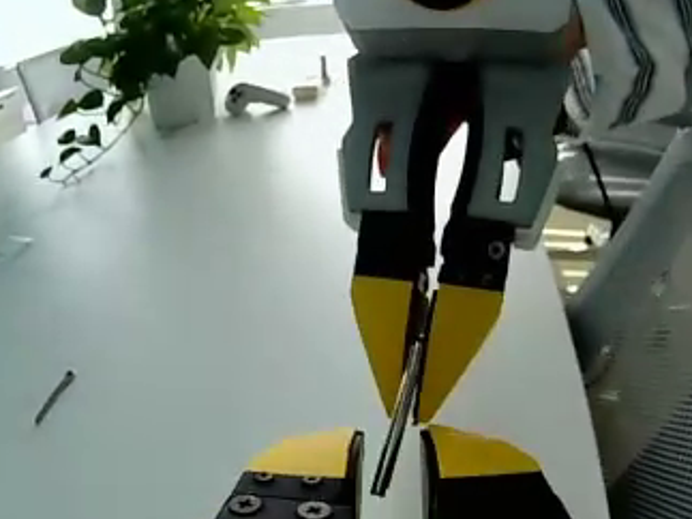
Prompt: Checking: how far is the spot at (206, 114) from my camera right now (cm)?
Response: 79.2

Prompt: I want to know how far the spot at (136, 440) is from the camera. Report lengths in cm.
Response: 24.2

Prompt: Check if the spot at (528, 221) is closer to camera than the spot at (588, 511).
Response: Yep

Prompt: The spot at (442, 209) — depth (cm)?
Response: 44.0

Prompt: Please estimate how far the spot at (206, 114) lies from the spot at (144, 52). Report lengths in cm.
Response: 18.1

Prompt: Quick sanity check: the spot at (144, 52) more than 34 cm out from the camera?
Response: Yep

